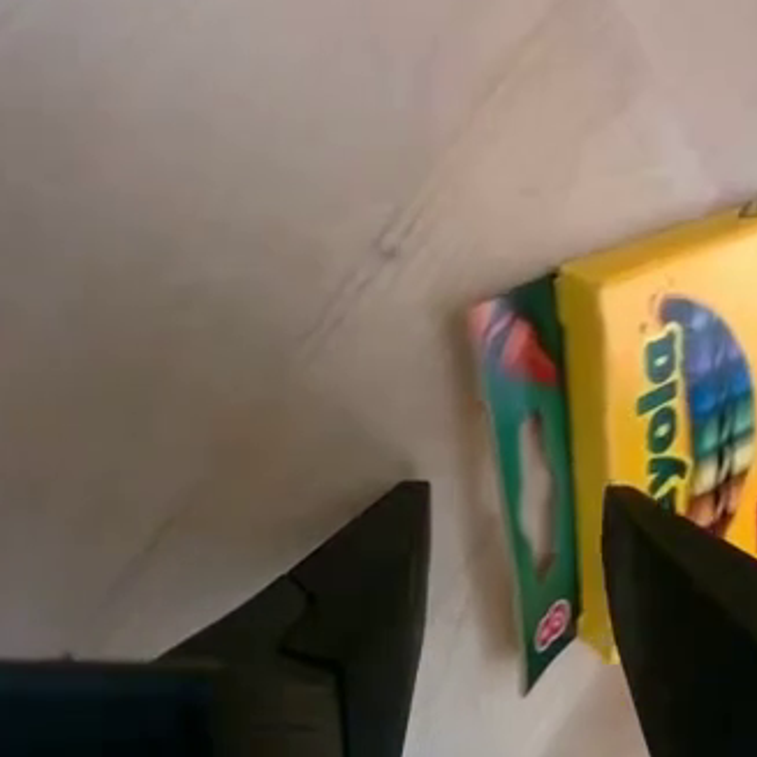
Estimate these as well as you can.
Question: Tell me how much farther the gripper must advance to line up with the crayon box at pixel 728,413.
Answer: 0.8in

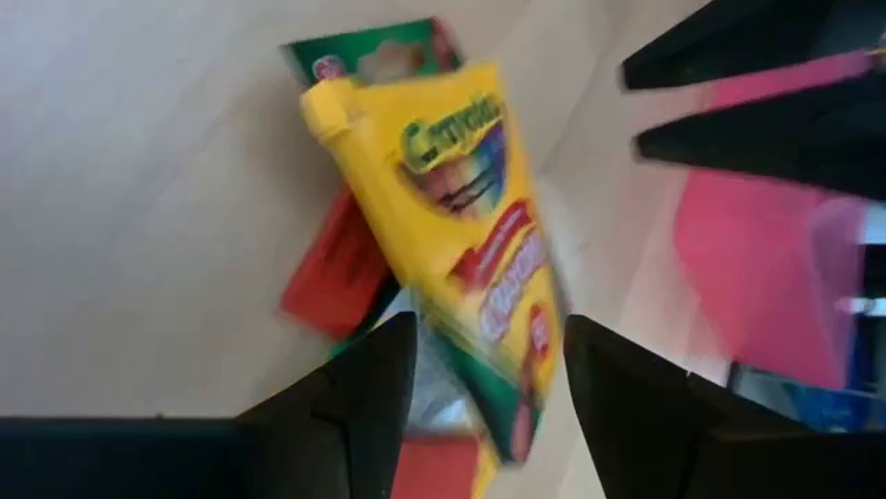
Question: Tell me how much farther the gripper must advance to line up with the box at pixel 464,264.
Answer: 0.3in

